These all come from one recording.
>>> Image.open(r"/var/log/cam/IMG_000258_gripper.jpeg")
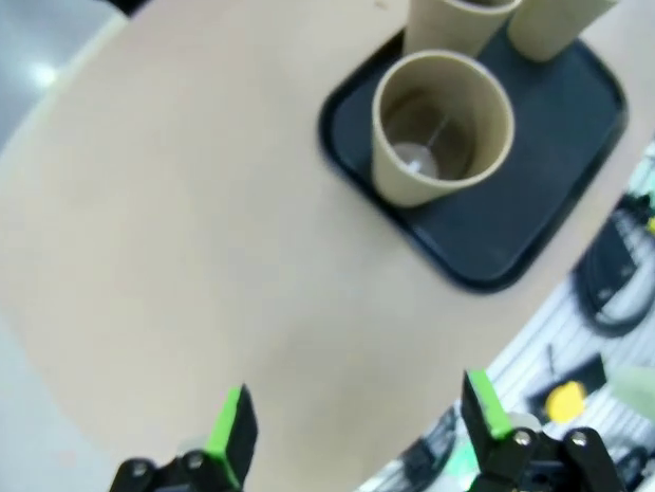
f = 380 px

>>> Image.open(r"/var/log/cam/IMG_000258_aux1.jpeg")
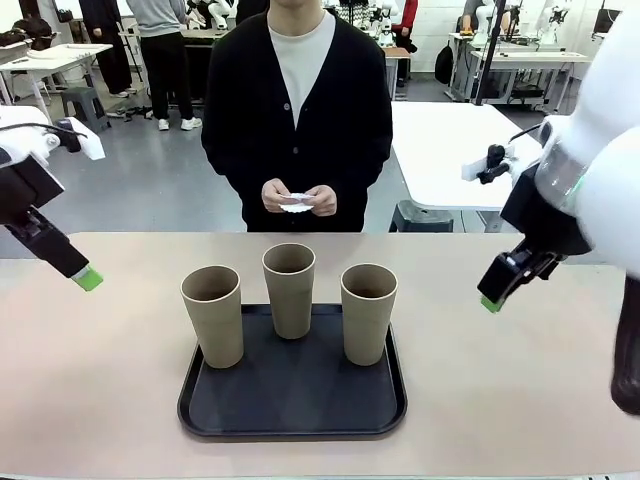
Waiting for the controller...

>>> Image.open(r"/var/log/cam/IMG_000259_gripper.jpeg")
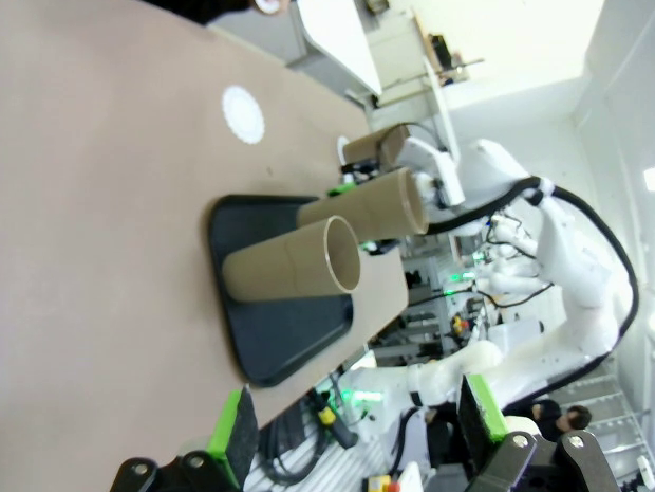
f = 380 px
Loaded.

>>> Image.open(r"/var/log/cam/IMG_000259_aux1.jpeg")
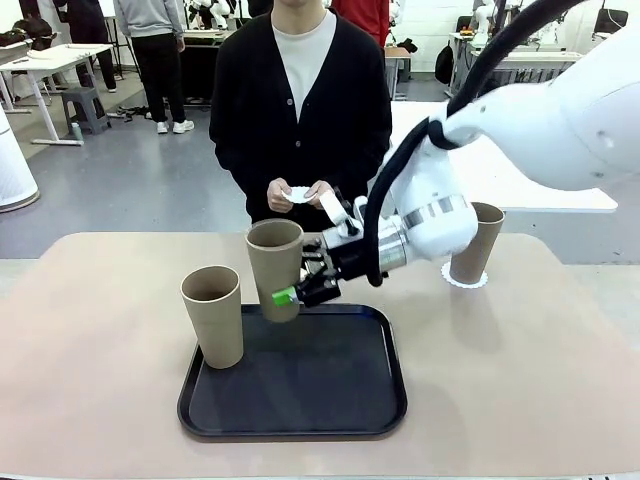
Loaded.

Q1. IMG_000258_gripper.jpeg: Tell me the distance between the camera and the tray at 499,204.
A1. 363 mm.

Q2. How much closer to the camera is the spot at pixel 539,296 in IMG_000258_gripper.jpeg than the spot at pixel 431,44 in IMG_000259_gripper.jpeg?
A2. 3704 mm.

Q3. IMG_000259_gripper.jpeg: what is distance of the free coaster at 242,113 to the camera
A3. 575 mm.

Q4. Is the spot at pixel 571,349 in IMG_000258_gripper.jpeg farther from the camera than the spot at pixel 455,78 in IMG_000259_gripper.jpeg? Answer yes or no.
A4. No.

